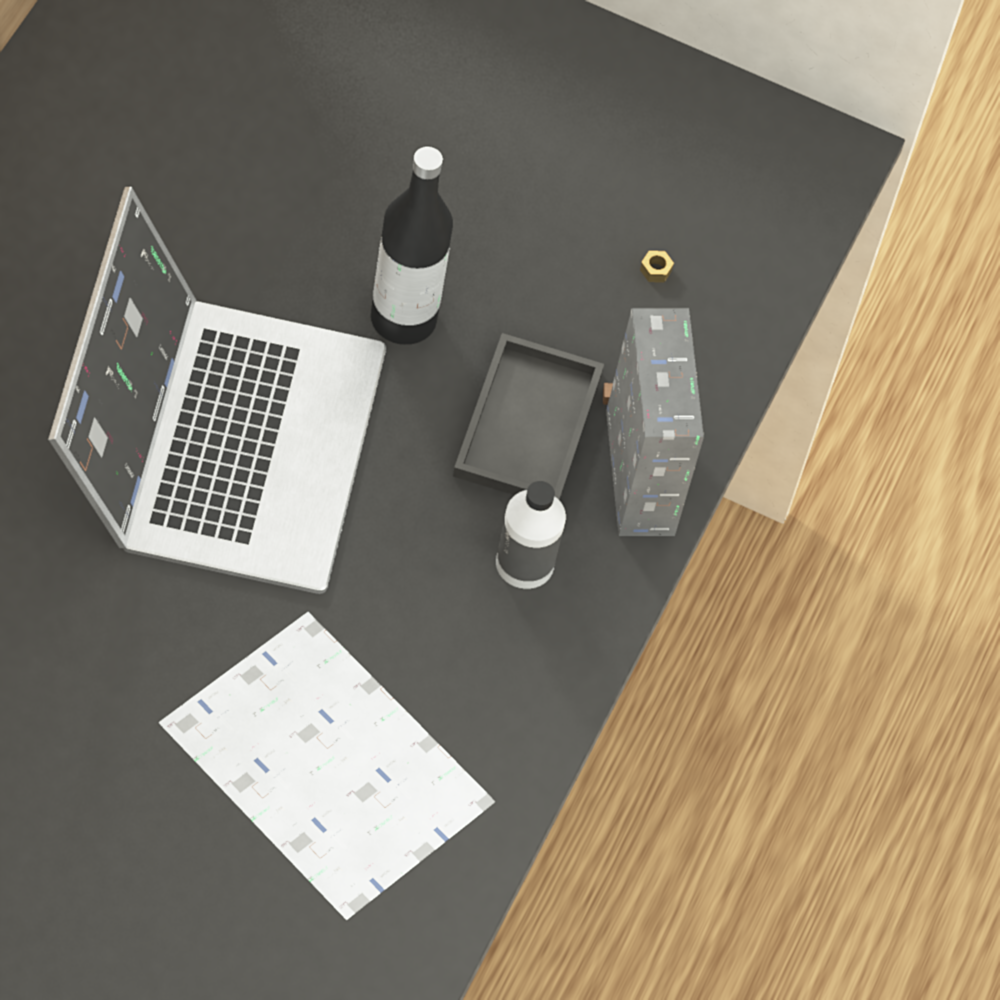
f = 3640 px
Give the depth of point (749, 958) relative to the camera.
15.6 ft.
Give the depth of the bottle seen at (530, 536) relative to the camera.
12.7 ft.
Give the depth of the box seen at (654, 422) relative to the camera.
12.6 ft.
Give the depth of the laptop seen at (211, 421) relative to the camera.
13.2 ft.
